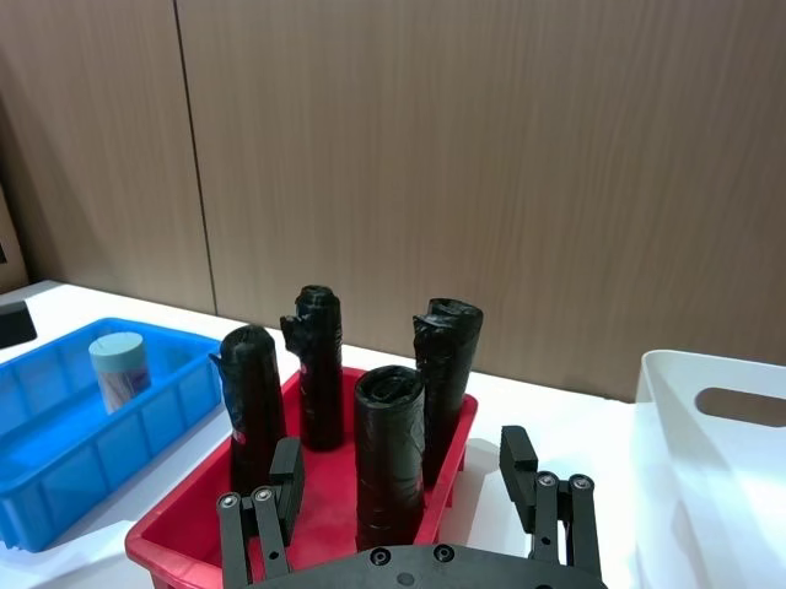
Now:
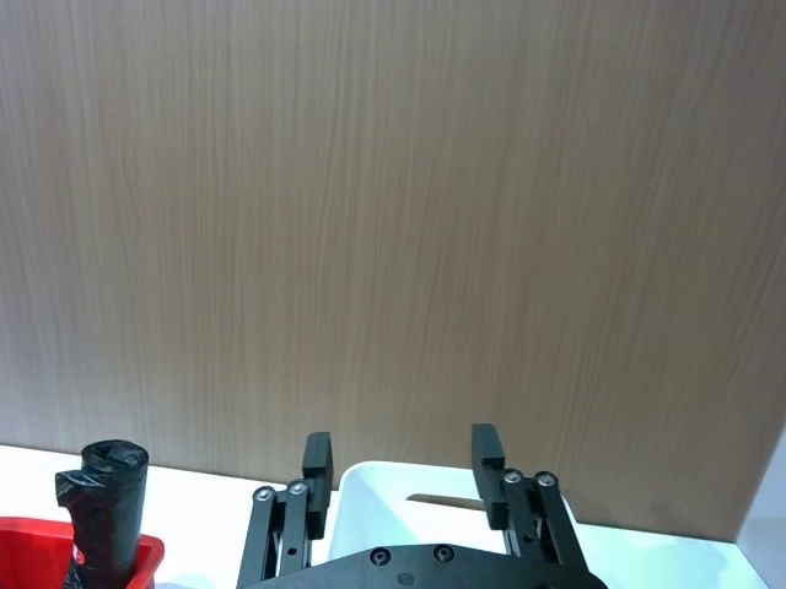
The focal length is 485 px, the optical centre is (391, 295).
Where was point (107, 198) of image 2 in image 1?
[413, 110]
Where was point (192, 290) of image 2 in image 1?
[478, 194]
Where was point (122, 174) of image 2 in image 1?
[429, 87]
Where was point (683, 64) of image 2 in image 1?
out of view
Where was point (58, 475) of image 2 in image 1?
[415, 317]
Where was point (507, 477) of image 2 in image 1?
on the gripper
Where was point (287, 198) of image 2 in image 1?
[587, 98]
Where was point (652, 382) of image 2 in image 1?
out of view
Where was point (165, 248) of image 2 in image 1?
[458, 154]
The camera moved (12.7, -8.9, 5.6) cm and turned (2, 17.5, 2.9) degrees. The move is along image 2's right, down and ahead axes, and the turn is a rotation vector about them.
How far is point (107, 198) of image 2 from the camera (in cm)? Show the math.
In image 1: (413, 110)
Lens distortion: small
With the camera's turn undone = (413, 110) rotated by (-2, -17.5, -2.9) degrees = (253, 126)
Disparity in x = 253 - 107 = 146 px
Pixels from centre = 253 - 391 = -138 px
Depth = (focal length × move right - pixels from centre × move ahead) / disparity = (485 × 12.7 - (-138) × 5.6) / 146 = (6159.5 - (-772.8)) / 146 = 6932.3 / 146 = 47.5 cm
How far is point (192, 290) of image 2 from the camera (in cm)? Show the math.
In image 1: (478, 194)
Lens distortion: small
With the camera's turn undone = (478, 194) rotated by (-2, -17.5, -2.9) degrees = (324, 212)
Disparity in x = 324 - 192 = 132 px
Pixels from centre = 324 - 391 = -67 px
Depth = (focal length × move right - pixels from centre × move ahead) / disparity = (485 × 12.7 - (-67) × 5.6) / 132 = (6159.5 - (-375.2)) / 132 = 6534.7 / 132 = 49.5 cm
